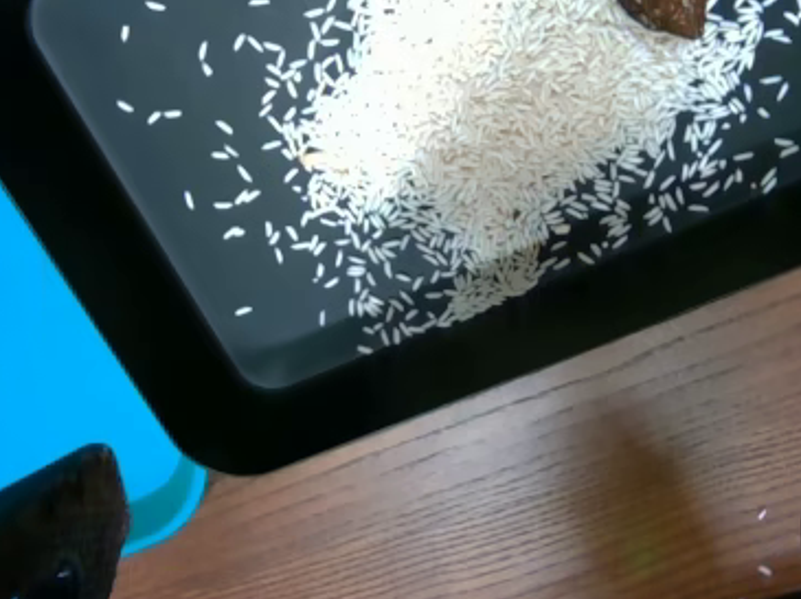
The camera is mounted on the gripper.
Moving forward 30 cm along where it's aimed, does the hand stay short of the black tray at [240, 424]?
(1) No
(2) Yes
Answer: 1
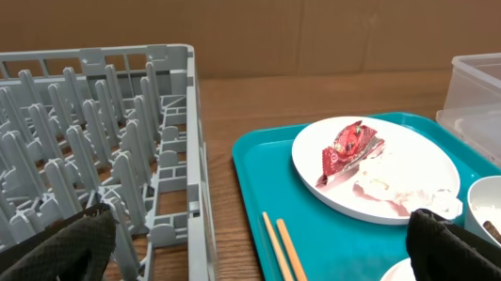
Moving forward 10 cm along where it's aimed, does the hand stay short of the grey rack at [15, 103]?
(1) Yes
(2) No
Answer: 1
